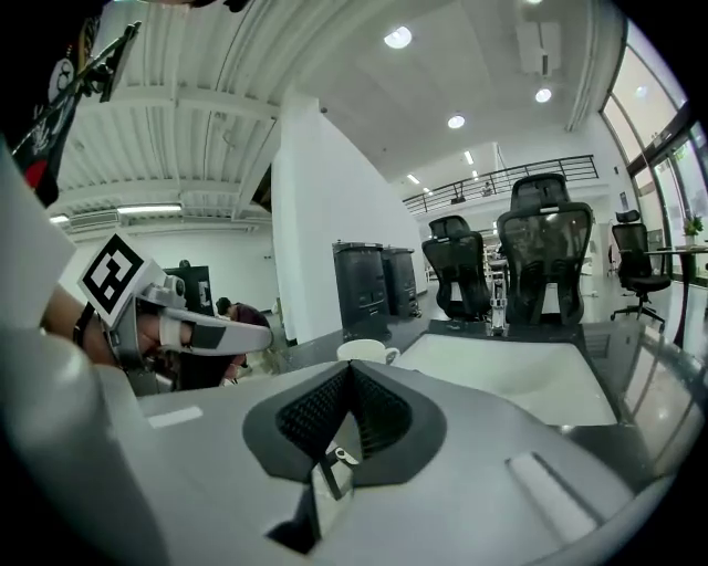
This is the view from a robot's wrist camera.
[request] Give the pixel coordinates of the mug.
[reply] 364,349
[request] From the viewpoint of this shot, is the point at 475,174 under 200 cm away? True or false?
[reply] false
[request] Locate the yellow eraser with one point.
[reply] No yellow eraser in view, so I can't say.
